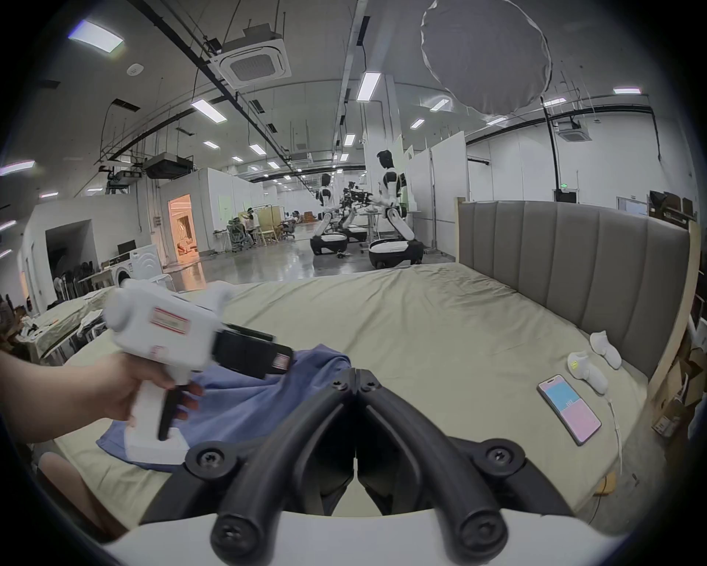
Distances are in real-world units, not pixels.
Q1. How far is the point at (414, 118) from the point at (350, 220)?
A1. approximately 19.9 feet

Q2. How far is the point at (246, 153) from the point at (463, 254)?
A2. approximately 30.7 feet

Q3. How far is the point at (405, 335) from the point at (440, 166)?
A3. approximately 10.3 feet

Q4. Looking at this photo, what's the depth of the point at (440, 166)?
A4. approximately 8.9 feet

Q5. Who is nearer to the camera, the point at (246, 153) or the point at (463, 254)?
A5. the point at (463, 254)

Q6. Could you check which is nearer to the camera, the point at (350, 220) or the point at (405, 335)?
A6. the point at (405, 335)

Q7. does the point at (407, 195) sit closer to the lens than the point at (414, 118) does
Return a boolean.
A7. true

